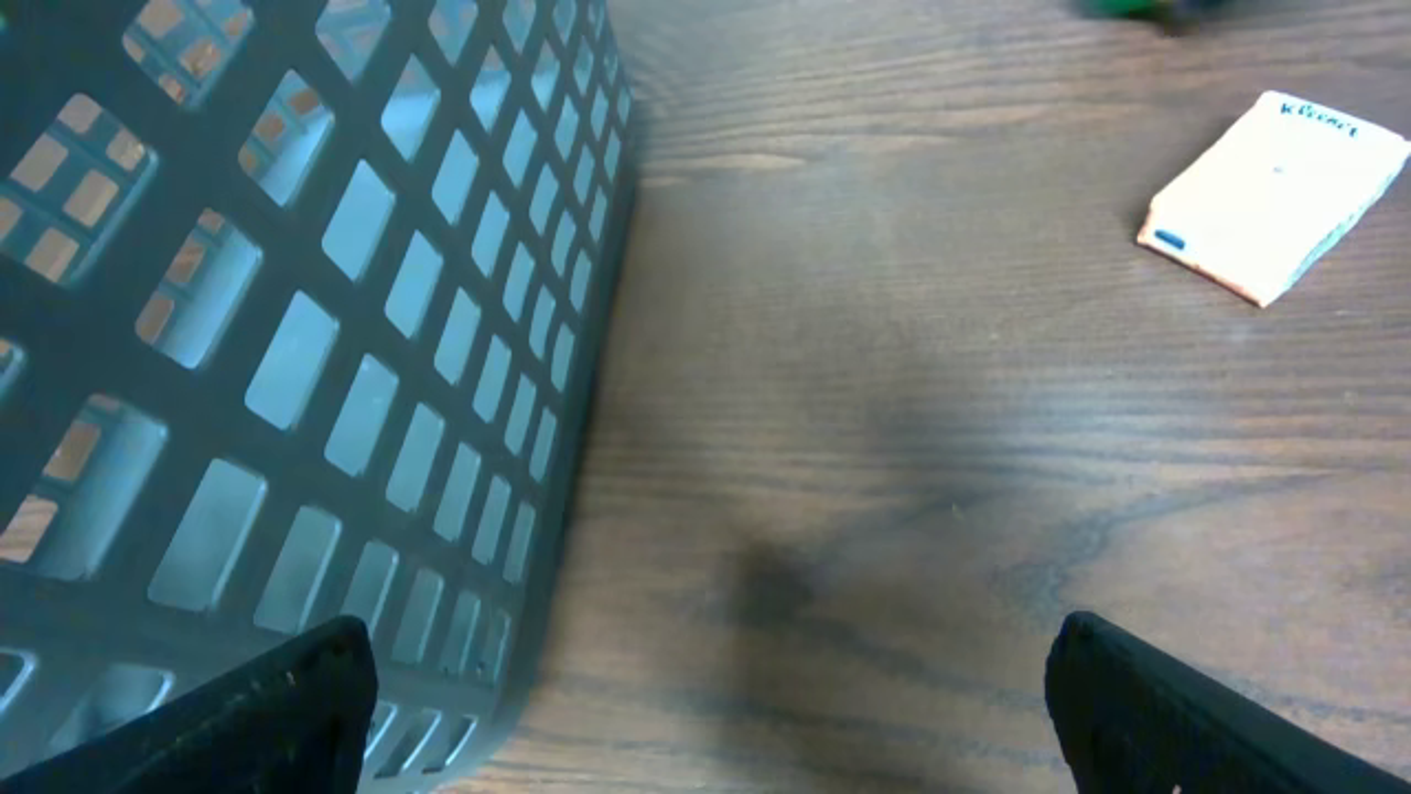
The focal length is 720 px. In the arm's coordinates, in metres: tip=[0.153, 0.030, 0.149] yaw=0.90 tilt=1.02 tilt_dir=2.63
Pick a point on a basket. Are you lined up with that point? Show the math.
Basket: at (316, 190)
Spot straight below the gripper: (825, 754)
Error right in the picture ≈ -0.073 m
Error up in the picture ≈ 0.084 m
Picture right, in the arm's axes = (cos(yaw), sin(yaw)) = (cos(0.90), sin(0.90)) = (0.622, 0.783)
Picture up, in the arm's axes = (-sin(yaw), cos(yaw)) = (-0.783, 0.622)
Move = error right · picture right + error up · picture up = -0.073 · (0.622, 0.783) + 0.084 · (-0.783, 0.622) = (-0.111, -0.005) m
Goal = tip + move = (0.153, 0.030) + (-0.111, -0.005) = (0.042, 0.025) m
Length of the move = √((-0.111)² + (-0.005)²) = 0.111 m
Lined up (within 0.02 m)? 0.111 ≥ 0.02, so no
